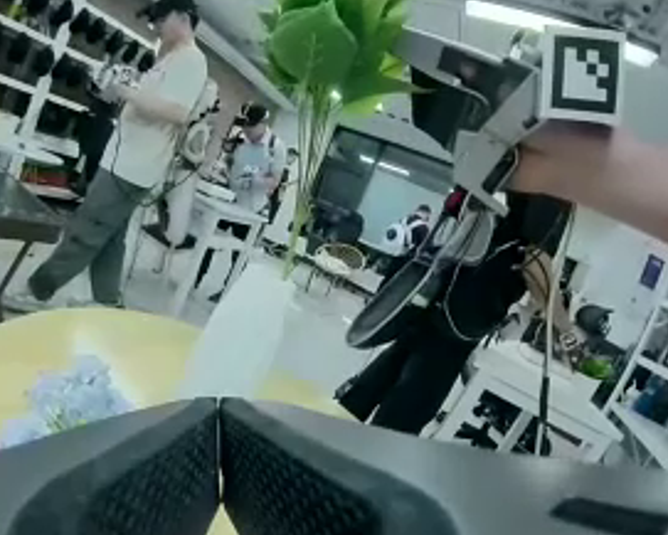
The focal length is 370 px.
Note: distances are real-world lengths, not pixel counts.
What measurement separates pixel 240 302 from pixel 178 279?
2.647m

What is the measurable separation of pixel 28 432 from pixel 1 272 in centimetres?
198.4

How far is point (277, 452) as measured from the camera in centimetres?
8.8

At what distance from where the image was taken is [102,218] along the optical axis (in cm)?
136.6

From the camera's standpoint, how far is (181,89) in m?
1.336

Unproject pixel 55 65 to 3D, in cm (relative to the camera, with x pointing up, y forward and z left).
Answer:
(161.3, 211.9, 212.6)

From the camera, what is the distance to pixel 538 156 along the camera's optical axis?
0.291 meters

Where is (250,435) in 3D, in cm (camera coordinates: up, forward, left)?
(-4.3, 9.1, 1.9)

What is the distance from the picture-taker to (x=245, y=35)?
443.4cm

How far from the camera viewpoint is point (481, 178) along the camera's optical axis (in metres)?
0.313

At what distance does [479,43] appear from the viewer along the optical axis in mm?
3042

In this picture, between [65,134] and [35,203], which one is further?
[65,134]

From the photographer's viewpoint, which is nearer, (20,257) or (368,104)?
(368,104)

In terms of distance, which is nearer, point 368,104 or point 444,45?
point 444,45

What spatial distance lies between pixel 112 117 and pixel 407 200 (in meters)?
3.988

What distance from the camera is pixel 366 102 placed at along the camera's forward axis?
12.60 inches

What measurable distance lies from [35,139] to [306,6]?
333.6 centimetres

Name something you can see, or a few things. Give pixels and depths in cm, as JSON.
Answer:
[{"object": "vase", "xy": [242, 329], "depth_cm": 31.9}]
